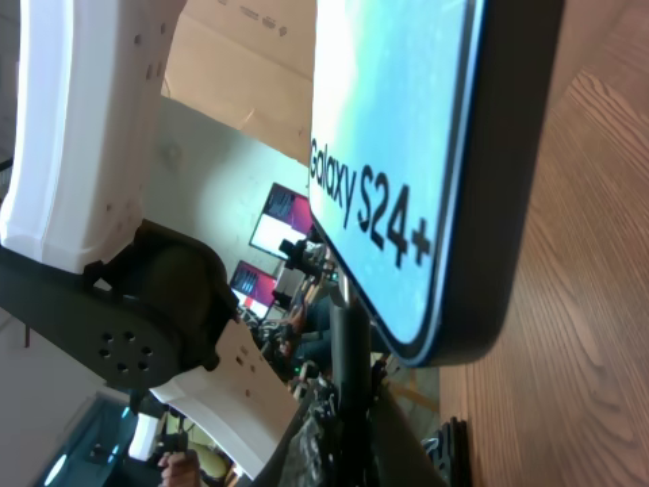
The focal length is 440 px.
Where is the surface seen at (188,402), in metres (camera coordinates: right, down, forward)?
(-0.091, 0.108, 0.306)

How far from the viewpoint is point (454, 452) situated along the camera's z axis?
479mm

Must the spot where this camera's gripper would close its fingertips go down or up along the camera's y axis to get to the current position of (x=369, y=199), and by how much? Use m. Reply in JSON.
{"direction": "up", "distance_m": 0.041}

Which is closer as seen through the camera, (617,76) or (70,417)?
(617,76)

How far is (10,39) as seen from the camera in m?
3.22

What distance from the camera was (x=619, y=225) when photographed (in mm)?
405

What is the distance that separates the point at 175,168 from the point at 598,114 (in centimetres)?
456.8

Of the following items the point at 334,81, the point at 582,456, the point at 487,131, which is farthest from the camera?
the point at 582,456

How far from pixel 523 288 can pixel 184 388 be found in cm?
40.0

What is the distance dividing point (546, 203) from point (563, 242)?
0.09m

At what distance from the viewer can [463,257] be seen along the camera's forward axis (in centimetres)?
4.1

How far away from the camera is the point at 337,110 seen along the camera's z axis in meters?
0.08

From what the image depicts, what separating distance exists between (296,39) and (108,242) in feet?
1.98

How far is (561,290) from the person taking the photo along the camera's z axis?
1.463ft

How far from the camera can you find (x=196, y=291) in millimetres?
303

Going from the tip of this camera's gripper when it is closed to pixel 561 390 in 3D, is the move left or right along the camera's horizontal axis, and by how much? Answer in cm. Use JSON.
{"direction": "right", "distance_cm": 21.0}

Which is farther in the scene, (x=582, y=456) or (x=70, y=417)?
(x=70, y=417)

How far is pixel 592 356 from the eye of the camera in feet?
1.21

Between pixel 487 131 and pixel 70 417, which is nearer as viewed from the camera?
pixel 487 131

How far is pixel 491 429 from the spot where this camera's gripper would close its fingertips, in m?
0.43

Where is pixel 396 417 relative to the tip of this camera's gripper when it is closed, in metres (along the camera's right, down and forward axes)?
(0.004, -0.006, -0.023)

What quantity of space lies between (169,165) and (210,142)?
20.22 inches

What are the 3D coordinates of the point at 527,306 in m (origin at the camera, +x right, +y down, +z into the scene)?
(0.237, 0.073, 0.492)

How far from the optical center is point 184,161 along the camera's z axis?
4610 millimetres

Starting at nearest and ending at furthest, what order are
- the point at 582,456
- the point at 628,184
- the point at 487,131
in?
the point at 487,131 < the point at 582,456 < the point at 628,184

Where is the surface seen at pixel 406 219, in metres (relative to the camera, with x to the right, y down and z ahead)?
(0.009, -0.003, 0.049)

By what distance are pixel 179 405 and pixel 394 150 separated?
11.84 inches
